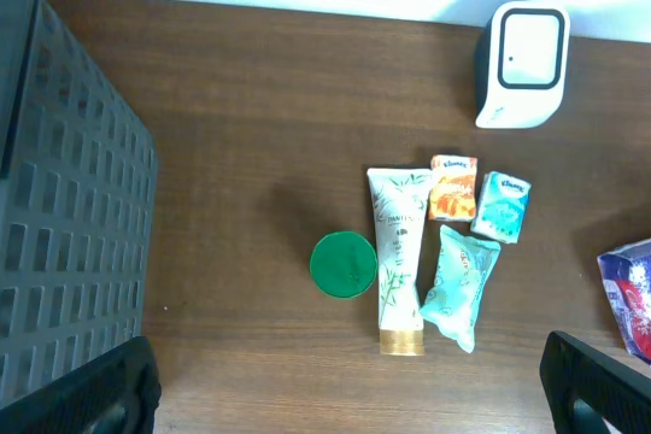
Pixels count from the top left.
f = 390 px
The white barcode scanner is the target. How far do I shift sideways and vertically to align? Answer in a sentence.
The planar move that aligns the end effector with the white barcode scanner is 188 mm to the right and 43 mm up.
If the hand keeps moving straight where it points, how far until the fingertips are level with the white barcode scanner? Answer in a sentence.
Only counting the approach direction, the white barcode scanner is forward of the fingertip plane by 400 mm.
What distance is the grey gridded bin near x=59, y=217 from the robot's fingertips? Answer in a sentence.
Measured at the fingertips, my distance to the grey gridded bin is 267 mm.
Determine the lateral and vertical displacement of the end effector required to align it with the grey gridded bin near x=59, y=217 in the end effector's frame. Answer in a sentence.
Aligning the claw with the grey gridded bin near x=59, y=217 in the gripper's own frame takes 202 mm to the left and 45 mm down.
